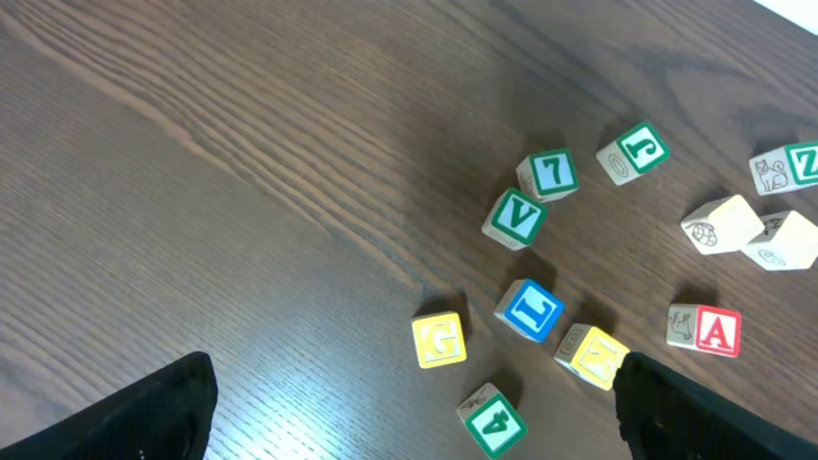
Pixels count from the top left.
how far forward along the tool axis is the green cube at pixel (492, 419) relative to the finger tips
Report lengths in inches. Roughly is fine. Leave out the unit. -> 4
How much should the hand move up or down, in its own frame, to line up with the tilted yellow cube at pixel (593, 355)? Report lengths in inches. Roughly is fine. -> down: 5
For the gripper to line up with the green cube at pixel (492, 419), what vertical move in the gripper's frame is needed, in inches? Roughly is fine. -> down: 6
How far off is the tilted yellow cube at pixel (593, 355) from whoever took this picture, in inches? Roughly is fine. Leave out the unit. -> 10
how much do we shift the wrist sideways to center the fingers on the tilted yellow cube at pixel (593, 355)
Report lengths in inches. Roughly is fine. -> right: 5
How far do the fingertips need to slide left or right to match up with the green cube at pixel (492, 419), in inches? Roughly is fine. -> right: 2
